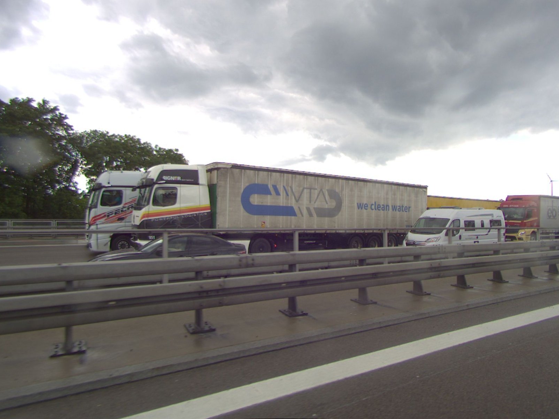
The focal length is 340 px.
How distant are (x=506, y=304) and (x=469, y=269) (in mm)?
1138

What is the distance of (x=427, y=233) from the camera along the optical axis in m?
15.7

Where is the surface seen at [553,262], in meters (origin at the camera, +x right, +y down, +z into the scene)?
(7.87, 1.46, 9.69)

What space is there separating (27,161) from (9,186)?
2.76 meters

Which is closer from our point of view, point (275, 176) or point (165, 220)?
point (165, 220)

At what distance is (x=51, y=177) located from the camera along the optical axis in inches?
1452

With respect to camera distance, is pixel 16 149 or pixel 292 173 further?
pixel 16 149

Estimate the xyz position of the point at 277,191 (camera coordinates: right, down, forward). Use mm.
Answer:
(-84, -779, 15715)

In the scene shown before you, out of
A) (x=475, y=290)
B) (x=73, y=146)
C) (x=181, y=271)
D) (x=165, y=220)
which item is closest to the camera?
(x=181, y=271)

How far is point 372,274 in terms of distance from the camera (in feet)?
17.0

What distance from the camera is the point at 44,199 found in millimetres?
41059

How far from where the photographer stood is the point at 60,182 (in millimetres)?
44309

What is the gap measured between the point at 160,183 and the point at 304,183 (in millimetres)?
6613

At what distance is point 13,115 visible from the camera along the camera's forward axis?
3586 cm

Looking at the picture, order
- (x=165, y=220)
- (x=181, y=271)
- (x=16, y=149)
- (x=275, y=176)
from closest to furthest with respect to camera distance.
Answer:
1. (x=181, y=271)
2. (x=165, y=220)
3. (x=275, y=176)
4. (x=16, y=149)

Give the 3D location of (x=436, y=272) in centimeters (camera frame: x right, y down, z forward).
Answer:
(274, 106, 592)

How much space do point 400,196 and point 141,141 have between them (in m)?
44.0

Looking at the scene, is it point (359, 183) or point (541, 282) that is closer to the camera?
point (541, 282)

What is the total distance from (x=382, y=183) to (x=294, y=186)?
602cm

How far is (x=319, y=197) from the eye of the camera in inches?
668

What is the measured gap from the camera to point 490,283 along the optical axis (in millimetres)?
6688

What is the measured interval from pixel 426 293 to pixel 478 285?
144 centimetres

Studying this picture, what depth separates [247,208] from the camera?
15.0 meters
